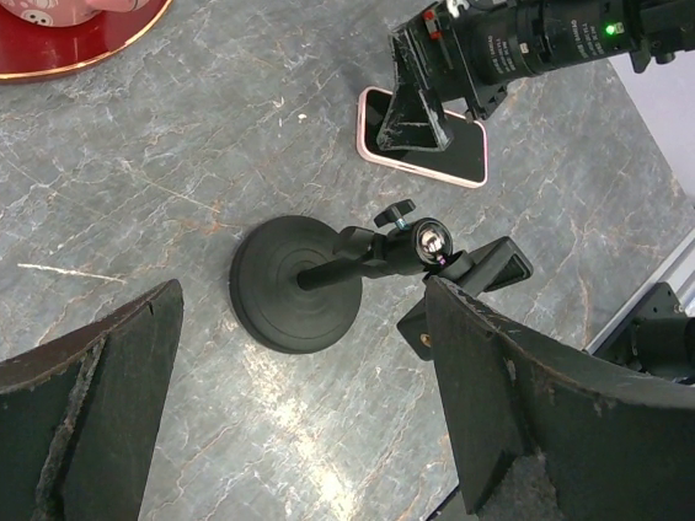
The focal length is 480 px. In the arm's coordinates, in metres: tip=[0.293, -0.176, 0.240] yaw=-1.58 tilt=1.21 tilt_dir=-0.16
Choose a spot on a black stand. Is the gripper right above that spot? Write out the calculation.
Black stand: pixel (297, 272)
Spot straight below the gripper: (186, 338)
Gap right in the picture ≈ 0.080 m
Gap up in the picture ≈ 0.053 m
Picture right, in the arm's axes = (cos(yaw), sin(yaw)) = (cos(-1.58), sin(-1.58)) = (-0.009, -1.000)
Picture up, in the arm's axes = (-sin(yaw), cos(yaw)) = (1.000, -0.009)
Move = gap right × picture right + gap up × picture up = 0.080 × (-0.009, -1.000) + 0.053 × (1.000, -0.009) = (0.052, -0.080) m
Target = tip + move = (0.293, -0.176) + (0.052, -0.080) = (0.345, -0.256) m
Distance to move = √(0.052² + (-0.080)²) = 0.095 m
Lined up (within 0.02 m)? 0.095 ≥ 0.02, so no
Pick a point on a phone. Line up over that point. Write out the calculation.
Phone: pixel (458, 165)
Spot straight below the gripper: (186, 338)
Gap right in the picture ≈ 0.259 m
Gap up in the picture ≈ 0.180 m
Picture right, in the arm's axes = (cos(yaw), sin(yaw)) = (cos(-1.58), sin(-1.58)) = (-0.009, -1.000)
Picture up, in the arm's axes = (-sin(yaw), cos(yaw)) = (1.000, -0.009)
Move = gap right × picture right + gap up × picture up = 0.259 × (-0.009, -1.000) + 0.180 × (1.000, -0.009) = (0.178, -0.261) m
Target = tip + move = (0.293, -0.176) + (0.178, -0.261) = (0.471, -0.437) m
Distance to move = √(0.178² + (-0.261)²) = 0.316 m
Lined up before the move (within 0.02 m)? 0.316 ≥ 0.02, so no
